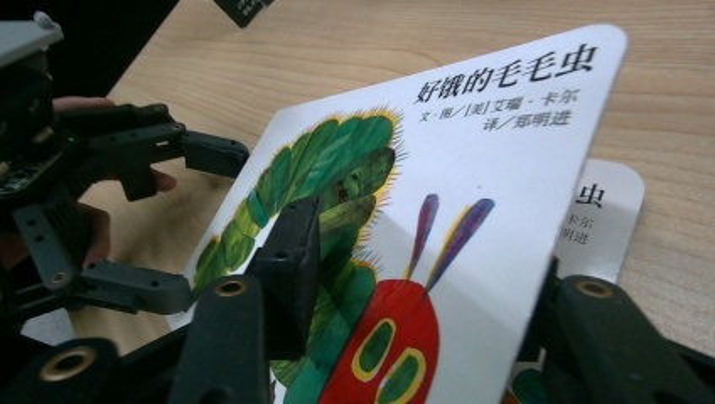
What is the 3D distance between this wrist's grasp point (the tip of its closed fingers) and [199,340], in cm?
6.6

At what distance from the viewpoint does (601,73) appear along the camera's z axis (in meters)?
0.08

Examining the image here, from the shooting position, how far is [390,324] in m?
0.08

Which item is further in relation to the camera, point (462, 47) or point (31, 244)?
point (462, 47)

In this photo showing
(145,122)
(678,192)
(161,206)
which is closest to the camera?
(678,192)

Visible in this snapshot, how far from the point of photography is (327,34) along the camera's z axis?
256 millimetres

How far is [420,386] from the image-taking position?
7.2 cm

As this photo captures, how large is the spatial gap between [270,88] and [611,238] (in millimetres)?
226

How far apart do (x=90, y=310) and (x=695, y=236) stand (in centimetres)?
33.9

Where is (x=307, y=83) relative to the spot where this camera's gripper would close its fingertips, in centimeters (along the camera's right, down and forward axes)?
(-4.1, -8.8, 13.0)

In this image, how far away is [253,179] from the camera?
194mm

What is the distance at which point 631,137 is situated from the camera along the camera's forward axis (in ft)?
0.42

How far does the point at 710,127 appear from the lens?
0.12m

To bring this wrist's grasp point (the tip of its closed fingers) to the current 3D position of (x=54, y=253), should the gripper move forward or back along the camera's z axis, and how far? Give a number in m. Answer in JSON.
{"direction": "forward", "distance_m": 0.041}

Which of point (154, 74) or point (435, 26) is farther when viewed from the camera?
point (154, 74)

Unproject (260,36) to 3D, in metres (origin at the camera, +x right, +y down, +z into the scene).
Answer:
(-0.081, -0.142, 0.309)

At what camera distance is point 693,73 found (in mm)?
127

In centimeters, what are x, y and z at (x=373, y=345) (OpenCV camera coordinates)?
(0.4, 3.6, 9.3)

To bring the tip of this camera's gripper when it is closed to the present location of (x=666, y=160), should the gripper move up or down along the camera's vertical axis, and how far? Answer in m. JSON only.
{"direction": "up", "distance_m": 0.022}

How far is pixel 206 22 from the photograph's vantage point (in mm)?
387

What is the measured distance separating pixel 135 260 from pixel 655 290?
29.0 centimetres

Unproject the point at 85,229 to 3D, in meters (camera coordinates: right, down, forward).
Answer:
(-0.150, 0.015, 0.202)

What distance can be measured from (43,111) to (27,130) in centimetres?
1.1

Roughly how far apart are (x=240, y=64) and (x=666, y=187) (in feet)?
0.97

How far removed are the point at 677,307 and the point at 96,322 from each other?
313 millimetres

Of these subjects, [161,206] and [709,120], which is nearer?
[709,120]

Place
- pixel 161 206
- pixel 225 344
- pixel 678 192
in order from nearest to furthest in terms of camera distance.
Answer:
pixel 225 344 < pixel 678 192 < pixel 161 206
